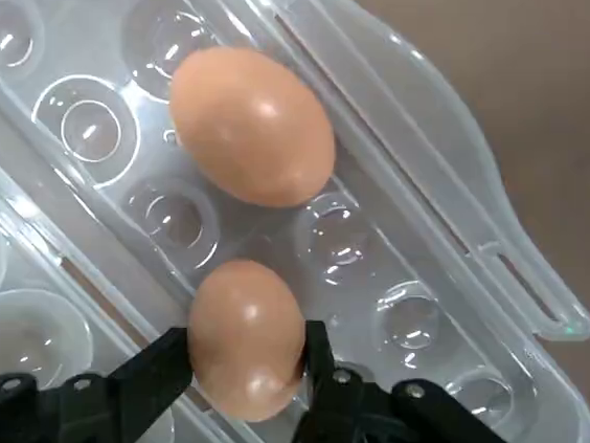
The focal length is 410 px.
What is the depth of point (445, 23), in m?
0.145
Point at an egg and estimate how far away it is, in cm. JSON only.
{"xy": [253, 128], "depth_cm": 11.8}
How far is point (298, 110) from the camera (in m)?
0.121
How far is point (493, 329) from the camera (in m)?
0.158
